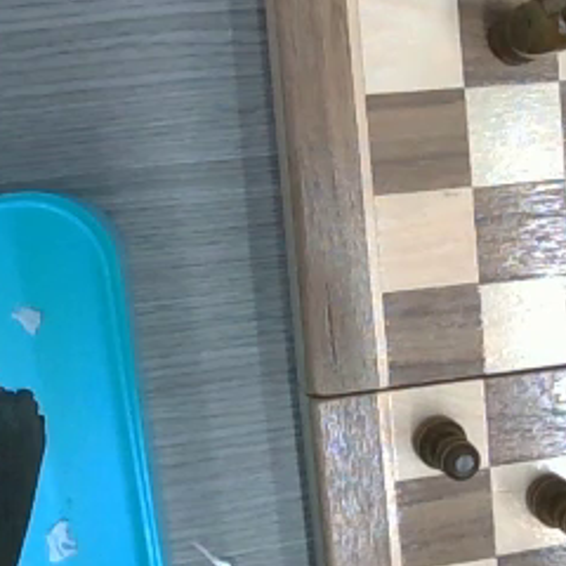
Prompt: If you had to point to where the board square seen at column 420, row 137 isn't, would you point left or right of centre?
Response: Left.

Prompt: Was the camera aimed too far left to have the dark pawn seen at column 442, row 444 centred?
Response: Yes.

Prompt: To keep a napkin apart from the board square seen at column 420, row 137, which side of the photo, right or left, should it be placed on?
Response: Left.

